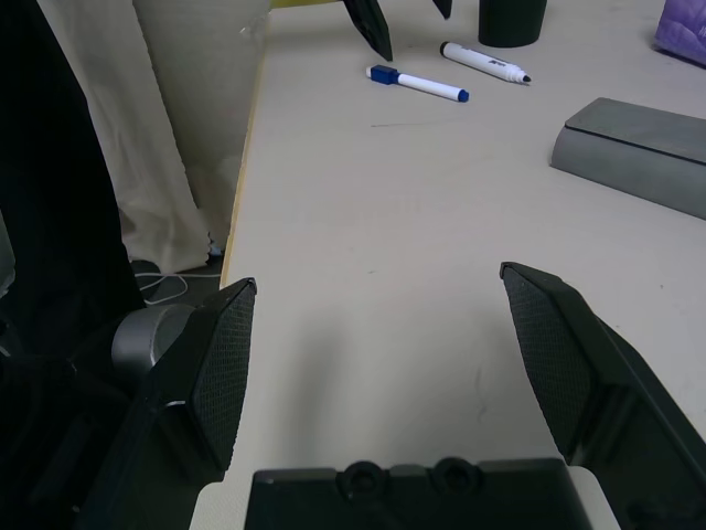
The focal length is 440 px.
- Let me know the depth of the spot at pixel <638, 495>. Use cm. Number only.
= 7.4
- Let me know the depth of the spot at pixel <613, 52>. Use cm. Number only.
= 40.7
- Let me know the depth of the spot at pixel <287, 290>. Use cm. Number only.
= 22.1
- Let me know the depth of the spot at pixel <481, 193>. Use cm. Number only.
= 26.6
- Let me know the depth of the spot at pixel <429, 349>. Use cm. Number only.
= 18.4
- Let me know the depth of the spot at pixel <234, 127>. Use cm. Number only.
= 113.1
